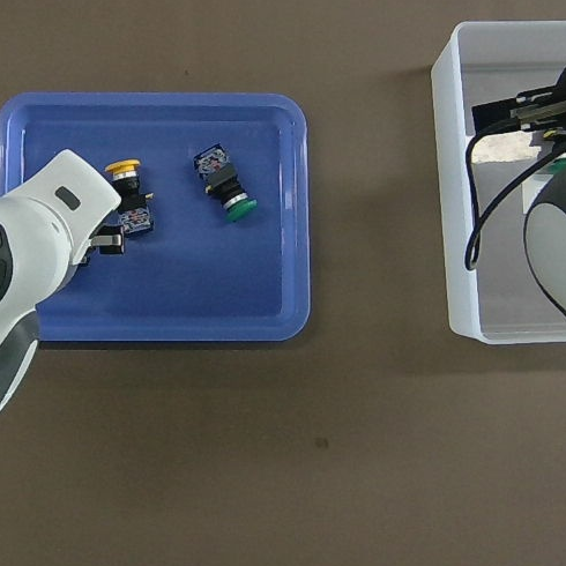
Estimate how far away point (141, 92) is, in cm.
87.3
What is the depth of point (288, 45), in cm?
90.8
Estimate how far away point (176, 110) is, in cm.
87.7
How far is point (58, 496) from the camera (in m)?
0.84
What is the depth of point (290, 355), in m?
0.86
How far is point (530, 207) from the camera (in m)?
0.44
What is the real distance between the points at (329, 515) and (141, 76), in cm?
52.3
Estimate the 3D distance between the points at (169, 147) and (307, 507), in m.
0.42
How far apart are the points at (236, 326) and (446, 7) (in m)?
0.45
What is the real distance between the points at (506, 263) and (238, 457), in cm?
47.9
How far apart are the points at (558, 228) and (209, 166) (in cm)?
46.8
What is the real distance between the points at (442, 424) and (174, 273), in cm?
33.2
